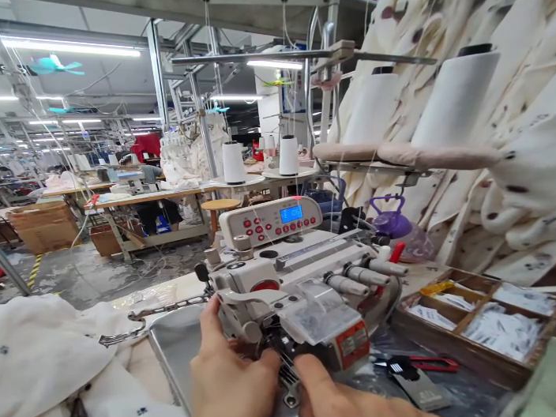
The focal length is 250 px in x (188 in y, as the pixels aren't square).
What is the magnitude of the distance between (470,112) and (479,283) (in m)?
0.372

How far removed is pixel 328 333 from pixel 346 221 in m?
0.274

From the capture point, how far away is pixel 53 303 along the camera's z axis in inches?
12.55

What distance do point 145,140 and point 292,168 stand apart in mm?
3427

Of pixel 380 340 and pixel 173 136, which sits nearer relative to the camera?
pixel 380 340

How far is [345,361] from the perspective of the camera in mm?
278

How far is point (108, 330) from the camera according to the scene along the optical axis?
33.8 centimetres

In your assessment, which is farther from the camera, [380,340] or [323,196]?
[323,196]

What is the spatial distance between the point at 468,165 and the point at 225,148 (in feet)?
1.313

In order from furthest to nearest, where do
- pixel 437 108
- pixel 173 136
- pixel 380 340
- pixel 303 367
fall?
pixel 173 136, pixel 437 108, pixel 380 340, pixel 303 367

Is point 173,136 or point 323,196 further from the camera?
point 173,136

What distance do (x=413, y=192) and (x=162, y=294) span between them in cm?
66.7

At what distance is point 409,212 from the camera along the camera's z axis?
683mm

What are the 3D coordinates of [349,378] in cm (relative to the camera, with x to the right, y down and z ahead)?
(8.8, 27.6, 28.9)

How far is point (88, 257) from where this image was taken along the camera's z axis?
229.4 centimetres

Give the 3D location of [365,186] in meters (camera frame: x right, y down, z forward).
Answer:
(0.254, -0.083, 0.805)

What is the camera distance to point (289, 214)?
34.3 centimetres

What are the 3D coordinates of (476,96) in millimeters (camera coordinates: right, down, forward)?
(264, -198, 409)

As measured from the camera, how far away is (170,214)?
241.1 centimetres

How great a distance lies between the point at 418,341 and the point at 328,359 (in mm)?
179

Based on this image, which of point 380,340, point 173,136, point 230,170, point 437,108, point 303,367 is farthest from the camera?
point 173,136

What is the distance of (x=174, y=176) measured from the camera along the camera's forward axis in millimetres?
2093

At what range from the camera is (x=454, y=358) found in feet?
1.105
